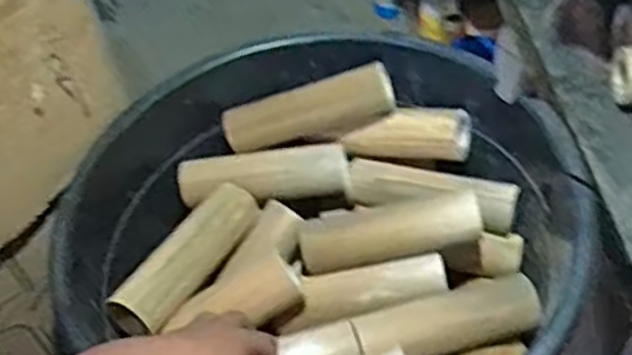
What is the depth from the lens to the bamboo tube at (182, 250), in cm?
76.9
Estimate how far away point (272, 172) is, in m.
0.837
